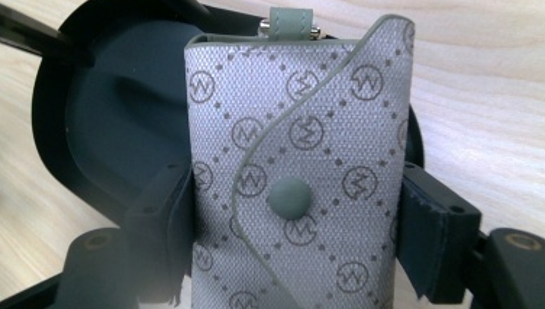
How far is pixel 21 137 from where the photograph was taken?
293 millimetres

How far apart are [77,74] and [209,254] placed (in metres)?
0.263

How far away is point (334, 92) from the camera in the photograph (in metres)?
0.073

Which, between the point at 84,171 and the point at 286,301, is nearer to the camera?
the point at 286,301

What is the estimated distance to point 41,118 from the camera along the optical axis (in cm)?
25.0

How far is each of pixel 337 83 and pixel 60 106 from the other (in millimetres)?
279

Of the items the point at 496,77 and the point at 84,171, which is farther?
the point at 84,171

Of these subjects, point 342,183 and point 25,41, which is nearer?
point 342,183

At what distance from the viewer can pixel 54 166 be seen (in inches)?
9.31

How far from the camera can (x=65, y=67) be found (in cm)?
26.4

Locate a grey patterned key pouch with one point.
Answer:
(300, 195)

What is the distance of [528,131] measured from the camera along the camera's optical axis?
0.154 metres

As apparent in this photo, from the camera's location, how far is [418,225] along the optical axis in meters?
0.077

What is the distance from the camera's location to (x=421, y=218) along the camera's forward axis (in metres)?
0.075

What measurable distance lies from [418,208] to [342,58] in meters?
0.040

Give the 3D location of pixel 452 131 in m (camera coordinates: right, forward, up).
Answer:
(0.093, 0.166, 0.012)

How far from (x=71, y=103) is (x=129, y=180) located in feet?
0.330

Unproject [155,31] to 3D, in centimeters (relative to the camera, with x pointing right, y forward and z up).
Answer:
(-9.2, 24.5, 9.7)
